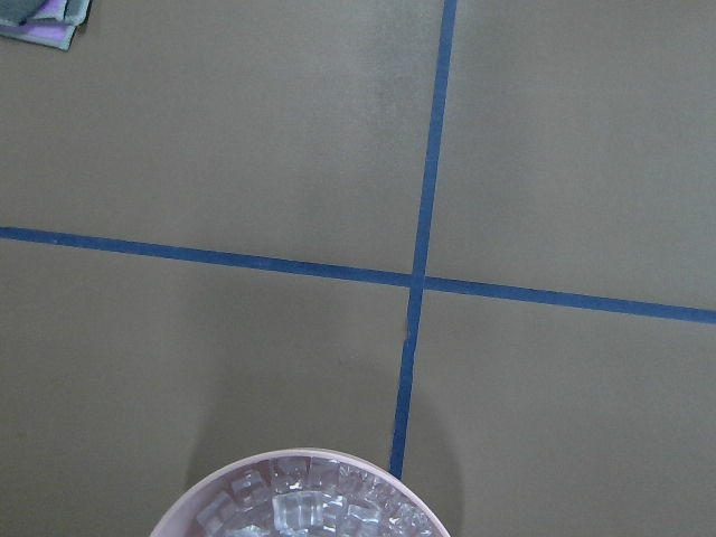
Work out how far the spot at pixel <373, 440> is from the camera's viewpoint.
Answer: 38.8 cm
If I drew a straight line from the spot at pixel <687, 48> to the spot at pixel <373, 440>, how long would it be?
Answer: 39.3 cm
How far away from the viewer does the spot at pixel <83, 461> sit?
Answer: 39.5 cm
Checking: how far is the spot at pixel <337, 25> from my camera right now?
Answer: 42.2 cm
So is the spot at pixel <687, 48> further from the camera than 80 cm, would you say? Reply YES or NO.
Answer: NO
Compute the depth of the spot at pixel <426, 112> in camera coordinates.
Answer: 41.2 cm
